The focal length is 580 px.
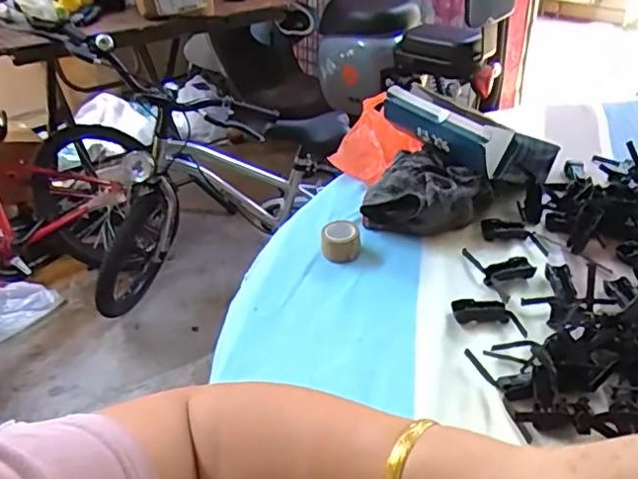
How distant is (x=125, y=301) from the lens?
1.831 m

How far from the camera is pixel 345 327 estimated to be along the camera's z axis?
0.489 metres

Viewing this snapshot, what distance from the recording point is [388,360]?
46.6 centimetres

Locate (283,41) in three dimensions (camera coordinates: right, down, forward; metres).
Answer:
(-0.160, -0.909, 2.684)

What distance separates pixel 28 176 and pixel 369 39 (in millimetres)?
1230

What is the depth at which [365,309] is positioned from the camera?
1.665 ft

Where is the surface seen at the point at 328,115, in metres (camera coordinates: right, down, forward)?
(0.027, -0.341, 1.591)

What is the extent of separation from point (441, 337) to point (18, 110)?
247.6 cm

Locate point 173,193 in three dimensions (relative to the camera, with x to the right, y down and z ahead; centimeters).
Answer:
(-41.1, -13.1, 165.7)

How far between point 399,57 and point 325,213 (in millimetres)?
1657

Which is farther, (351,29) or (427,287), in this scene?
(351,29)

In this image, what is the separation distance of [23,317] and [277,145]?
4.291 feet

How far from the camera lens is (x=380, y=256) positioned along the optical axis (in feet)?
1.862

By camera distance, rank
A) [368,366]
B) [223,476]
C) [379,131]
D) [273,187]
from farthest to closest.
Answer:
[273,187] > [379,131] > [368,366] > [223,476]

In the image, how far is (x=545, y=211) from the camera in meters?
0.616

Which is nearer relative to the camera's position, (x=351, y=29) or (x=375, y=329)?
(x=375, y=329)

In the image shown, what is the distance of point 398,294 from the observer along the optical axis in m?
0.515

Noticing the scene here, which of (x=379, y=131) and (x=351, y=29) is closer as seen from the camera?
(x=379, y=131)

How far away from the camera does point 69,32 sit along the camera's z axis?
1440mm

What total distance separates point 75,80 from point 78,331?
93.2 cm

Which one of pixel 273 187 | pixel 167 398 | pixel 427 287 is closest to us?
pixel 167 398

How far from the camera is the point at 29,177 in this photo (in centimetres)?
185.8

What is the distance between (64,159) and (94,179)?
23.89 inches
